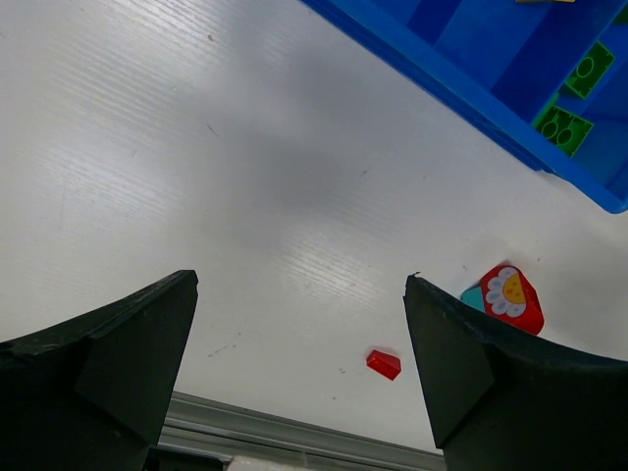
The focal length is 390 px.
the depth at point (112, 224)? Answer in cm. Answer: Roughly 28.2 cm from the viewpoint.
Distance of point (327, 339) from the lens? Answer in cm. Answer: Point (327, 339) sits about 37.1 cm away.
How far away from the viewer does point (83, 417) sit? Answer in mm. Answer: Estimated at 79 mm.
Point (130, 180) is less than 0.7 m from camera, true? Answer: yes
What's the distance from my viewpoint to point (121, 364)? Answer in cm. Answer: Its depth is about 9.3 cm.
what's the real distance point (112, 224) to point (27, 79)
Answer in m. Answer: About 0.103 m.
